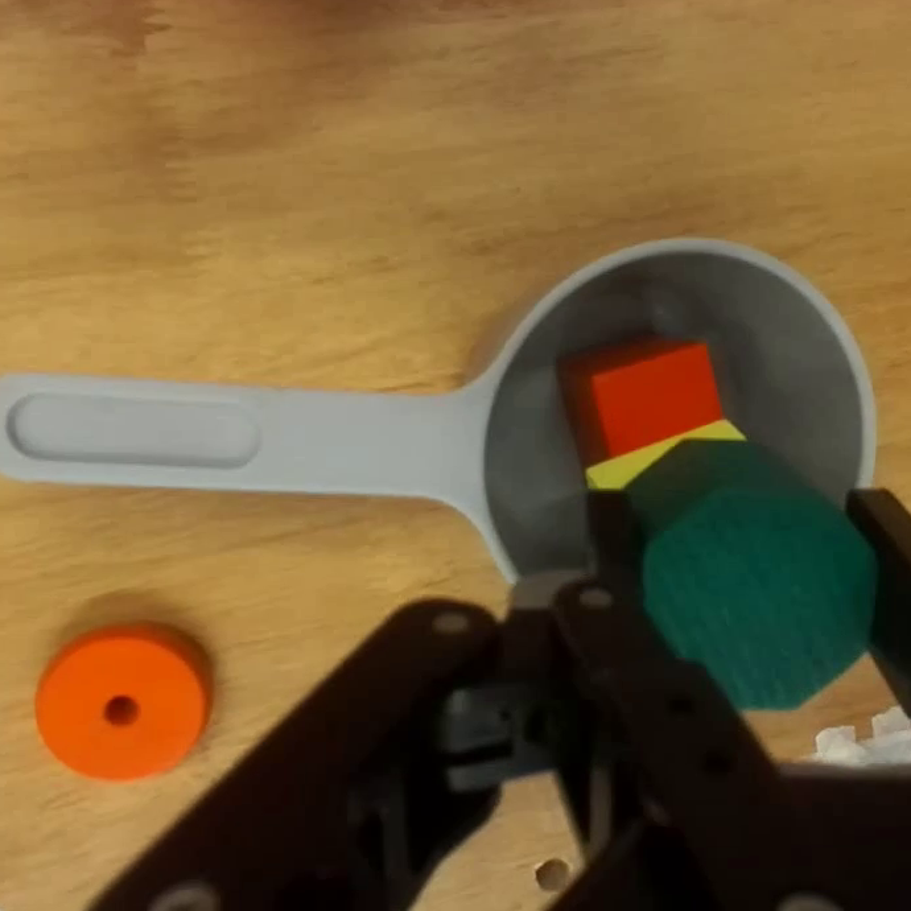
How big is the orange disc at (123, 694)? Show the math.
Physical size: about 3.7 cm
Opposite edges: (123, 623), (123, 782)
Size in the image = 782 - 623 = 159 px
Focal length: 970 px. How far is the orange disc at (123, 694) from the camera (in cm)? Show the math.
Distance = focal length * physical size / size in the image = 970 * 3.7 / 159 = 22.6 cm
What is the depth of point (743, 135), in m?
0.246
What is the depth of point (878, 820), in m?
0.089
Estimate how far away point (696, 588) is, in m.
0.151
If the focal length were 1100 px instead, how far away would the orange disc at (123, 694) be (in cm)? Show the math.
Distance = focal length * physical size / size in the image = 1100 * 3.7 / 159 = 25.6 cm
